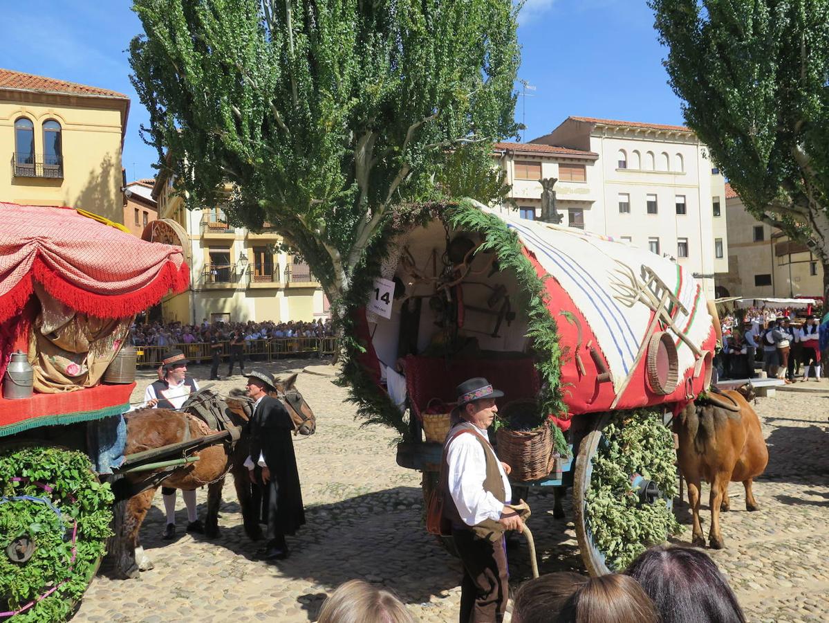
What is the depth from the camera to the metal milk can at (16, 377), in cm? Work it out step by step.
Edges: (19, 350), (18, 399)
Actual span across the line of sight: about 33.5 cm
Span in the image = sqrt((19 - 18)^2 + (399 - 350)^2) = 49 px
Focal length: about 710 px
Depth = focal length * actual span / span in the image = 710 * 33.5 / 49 = 485.4 cm
